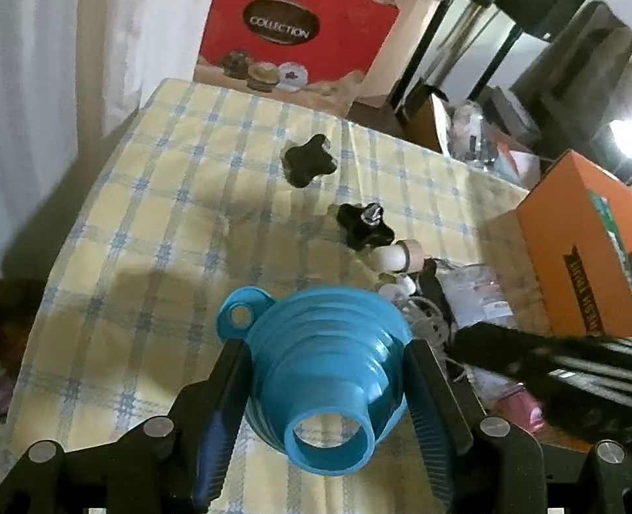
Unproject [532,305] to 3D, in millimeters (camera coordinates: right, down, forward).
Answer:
(188, 43, 317)

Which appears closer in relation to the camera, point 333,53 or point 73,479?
point 73,479

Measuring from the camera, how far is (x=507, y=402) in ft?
0.74

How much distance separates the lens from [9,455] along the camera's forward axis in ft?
0.44

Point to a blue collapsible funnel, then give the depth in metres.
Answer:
[322, 383], 0.098 metres

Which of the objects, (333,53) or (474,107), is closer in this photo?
(333,53)

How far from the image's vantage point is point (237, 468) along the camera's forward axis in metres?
0.17

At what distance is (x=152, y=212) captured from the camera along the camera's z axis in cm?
24.2

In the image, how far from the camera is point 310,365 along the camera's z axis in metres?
0.10

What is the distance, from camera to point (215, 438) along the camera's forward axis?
80 millimetres

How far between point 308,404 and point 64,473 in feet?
0.19

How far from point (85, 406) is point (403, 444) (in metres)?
0.17

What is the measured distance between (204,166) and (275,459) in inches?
7.88

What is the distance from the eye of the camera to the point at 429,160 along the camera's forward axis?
1.263ft

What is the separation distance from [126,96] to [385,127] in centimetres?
54.2

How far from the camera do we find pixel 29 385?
158 mm

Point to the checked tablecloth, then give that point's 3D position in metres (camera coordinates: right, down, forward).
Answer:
(158,233), at (-0.096, -0.014, 0.236)

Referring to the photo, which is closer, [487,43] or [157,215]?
[157,215]

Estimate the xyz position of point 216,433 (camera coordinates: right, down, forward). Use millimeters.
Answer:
(-22, 38, 81)
